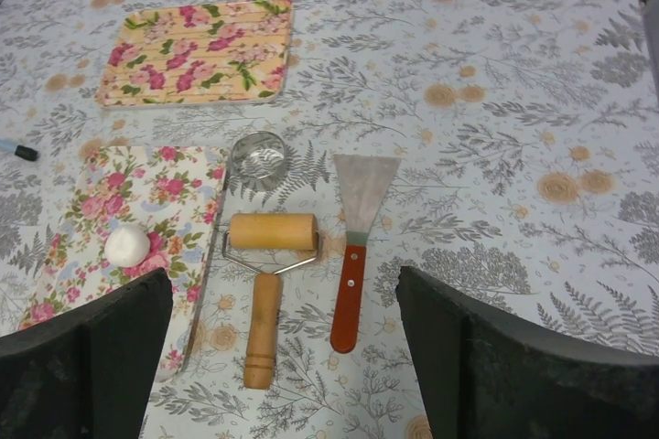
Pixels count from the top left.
Prompt: To reach the roller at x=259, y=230, which way would the dough need to slide across the image, right or left?
[A] right [B] left
Response: [A] right

Prompt: Toward which side of the frame must the dough be moved to get to the red-brown handle? Pick left or right.
[A] right [B] left
Response: [A] right

